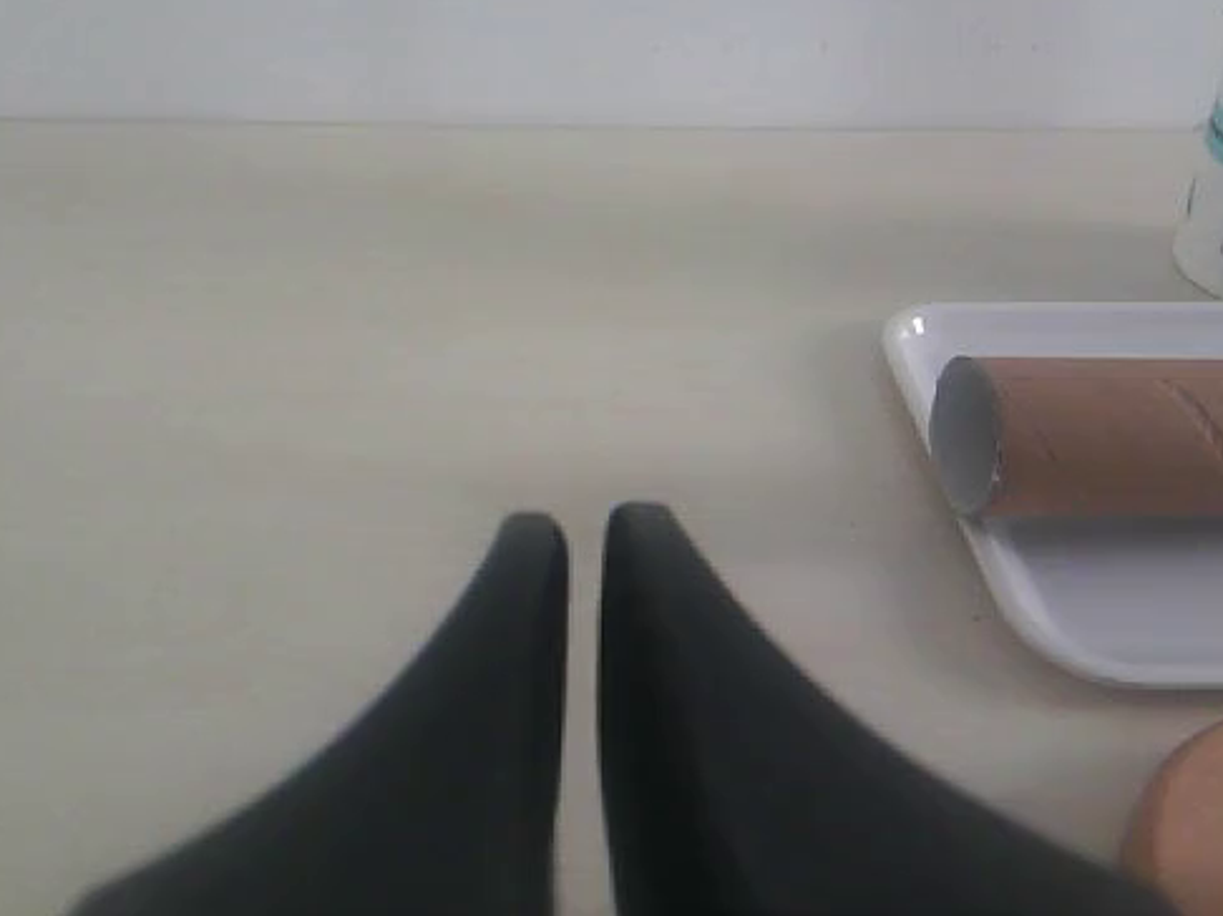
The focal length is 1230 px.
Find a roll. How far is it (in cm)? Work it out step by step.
Pixel: (1033, 436)
Opposite edges: (1161, 361), (1161, 514)
Size in the image = 514 - 361 = 153 px
Physical size ≈ 5.0 cm
Distance = focal length · physical size / size in the image = 1230 · 5.0 / 153 = 40.2 cm
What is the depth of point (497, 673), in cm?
8.4
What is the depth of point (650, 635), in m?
0.090
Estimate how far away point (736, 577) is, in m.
0.388
